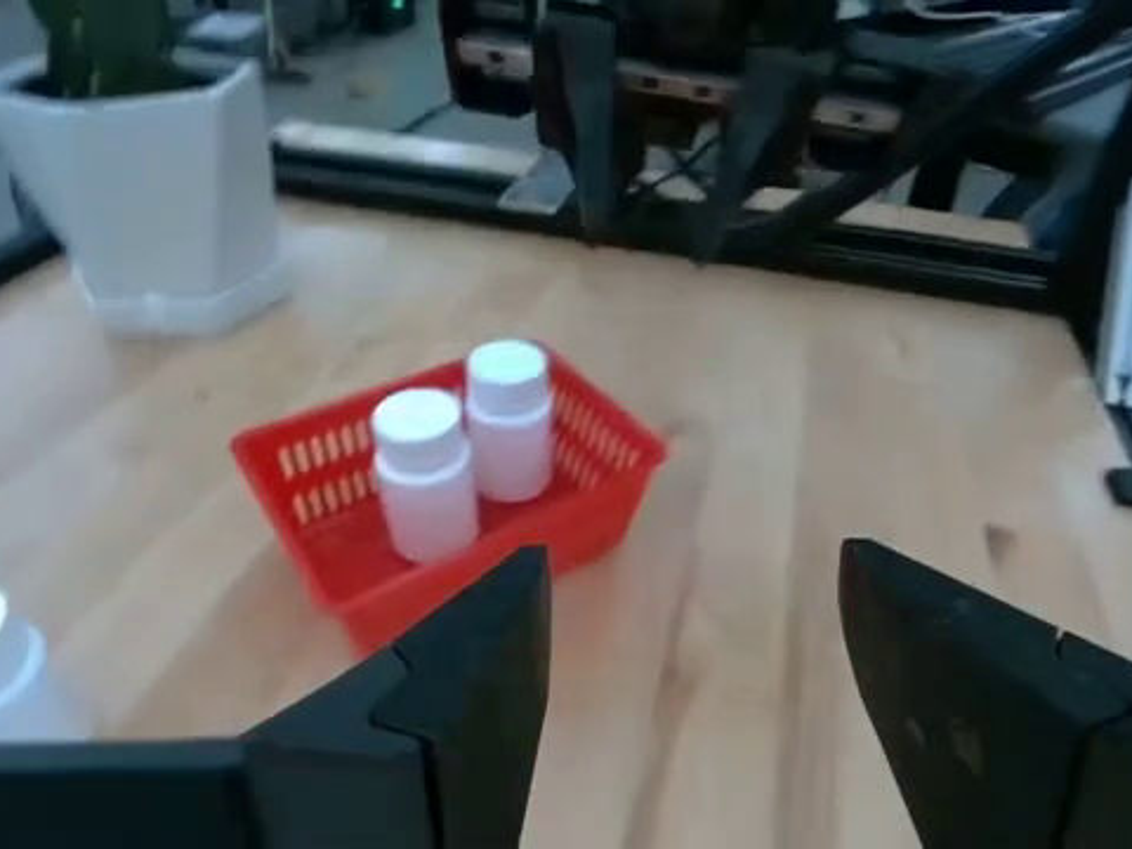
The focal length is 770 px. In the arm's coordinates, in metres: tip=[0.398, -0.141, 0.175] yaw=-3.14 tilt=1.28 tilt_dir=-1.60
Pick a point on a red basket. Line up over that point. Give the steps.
Red basket: at (300, 456)
Spot straight below the gripper: below the picture
Gap right in the picture ≈ -0.137 m
Gap up in the picture ≈ 0.186 m
Picture right, in the arm's axes = (cos(yaw), sin(yaw)) = (cos(-3.14), sin(-3.14)) = (-1.000, -0.002)
Picture up, in the arm's axes = (-sin(yaw), cos(yaw)) = (0.002, -1.000)
Move = gap right × picture right + gap up × picture up = -0.137 × (-1.000, -0.002) + 0.186 × (0.002, -1.000) = (0.137, -0.186) m
New position = tip + move = (0.398, -0.141) + (0.137, -0.186) = (0.535, -0.327) m
Length of the move = √(0.137² + (-0.186)²) = 0.231 m
Lined up before the move (within 0.02 m)? 0.231 ≥ 0.02, so no
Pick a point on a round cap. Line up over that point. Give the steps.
Round cap: at (505, 364)
Spot straight below the gripper: below the picture
Gap right in the picture ≈ -0.051 m
Gap up in the picture ≈ 0.216 m
Picture right, in the arm's axes = (cos(yaw), sin(yaw)) = (cos(-3.14), sin(-3.14)) = (-1.000, -0.002)
Picture up, in the arm's axes = (-sin(yaw), cos(yaw)) = (0.002, -1.000)
Move = gap right × picture right + gap up × picture up = -0.051 × (-1.000, -0.002) + 0.216 × (0.002, -1.000) = (0.051, -0.216) m
New position = tip + move = (0.398, -0.141) + (0.051, -0.216) = (0.449, -0.357) m
Length of the move = √(0.051² + (-0.216)²) = 0.222 m
Lined up before the move (within 0.02 m)? 0.222 ≥ 0.02, so no
